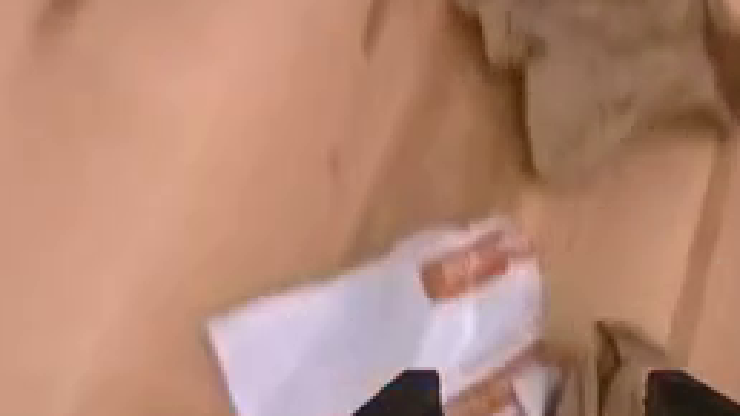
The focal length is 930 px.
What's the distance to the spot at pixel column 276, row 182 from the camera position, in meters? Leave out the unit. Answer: 0.228
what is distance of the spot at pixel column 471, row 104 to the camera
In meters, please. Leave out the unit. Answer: 0.244
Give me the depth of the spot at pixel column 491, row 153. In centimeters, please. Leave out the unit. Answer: 24.2
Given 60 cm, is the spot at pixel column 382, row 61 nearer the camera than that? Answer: yes
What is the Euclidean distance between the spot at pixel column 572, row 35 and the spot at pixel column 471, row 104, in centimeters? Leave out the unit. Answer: 3.3
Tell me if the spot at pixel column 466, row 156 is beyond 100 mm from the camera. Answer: yes
